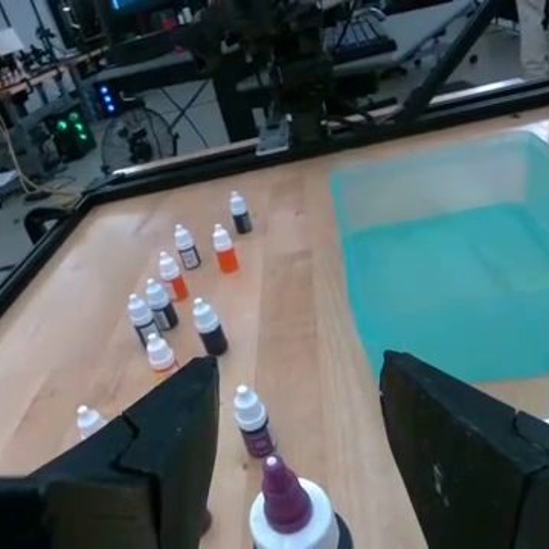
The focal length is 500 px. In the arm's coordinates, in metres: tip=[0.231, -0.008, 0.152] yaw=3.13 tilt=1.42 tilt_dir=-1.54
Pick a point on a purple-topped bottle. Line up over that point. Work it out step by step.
Purple-topped bottle: pixel (284, 504)
Going straight down, the gripper lands: below the image
Gap right in the image ≈ -0.013 m
Gap up in the image ≈ 0.008 m
Image right, in the arm's axes = (cos(yaw), sin(yaw)) = (cos(3.13), sin(3.13)) = (-1.000, 0.012)
Image up, in the arm's axes = (-sin(yaw), cos(yaw)) = (-0.012, -1.000)
Move = gap right × image right + gap up × image up = -0.013 × (-1.000, 0.012) + 0.008 × (-0.012, -1.000) = (0.013, -0.008) m
Goal = tip + move = (0.231, -0.008) + (0.013, -0.008) = (0.244, -0.016) m
Distance to move = √(0.013² + (-0.008)²) = 0.015 m
Lined up before moving (within 0.02 m)? 0.015 < 0.02, so yes
